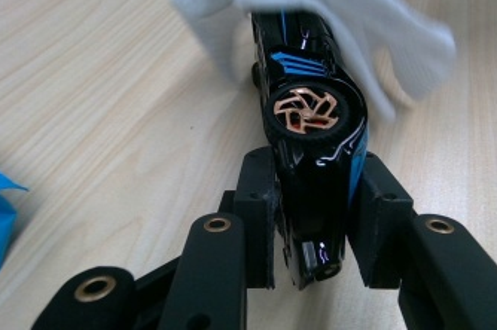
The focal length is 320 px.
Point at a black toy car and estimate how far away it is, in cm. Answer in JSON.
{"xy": [311, 97], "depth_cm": 8.2}
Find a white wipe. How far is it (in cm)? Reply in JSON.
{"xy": [372, 21], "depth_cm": 11.3}
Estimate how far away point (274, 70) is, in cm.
9.1
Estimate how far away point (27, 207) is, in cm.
14.1
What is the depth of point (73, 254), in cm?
12.7
